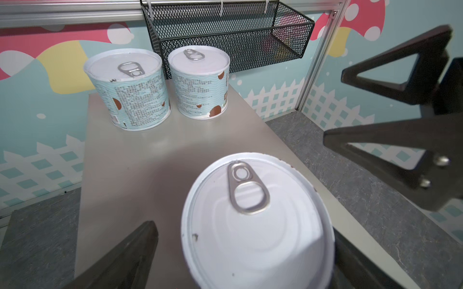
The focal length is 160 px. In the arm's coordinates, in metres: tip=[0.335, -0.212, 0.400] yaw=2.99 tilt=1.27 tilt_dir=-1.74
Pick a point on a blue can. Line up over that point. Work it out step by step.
Blue can: at (200, 64)
Spot straight below the gripper: (233, 232)
Gap right in the image ≈ -0.040 m
Gap up in the image ≈ 0.164 m
Image right, in the arm's axes = (cos(yaw), sin(yaw)) = (cos(2.99), sin(2.99)) = (-0.989, 0.151)
Image up, in the arm's axes = (-sin(yaw), cos(yaw)) = (-0.151, -0.989)
Move = gap right · image right + gap up · image up = -0.040 · (-0.989, 0.151) + 0.164 · (-0.151, -0.989) = (0.015, -0.168) m
New position = tip + move = (0.335, -0.212) + (0.015, -0.168) = (0.350, -0.380) m
Distance to move = √(0.015² + (-0.168)²) = 0.169 m
Already lined up (within 0.02 m)? 0.169 ≥ 0.02, so no
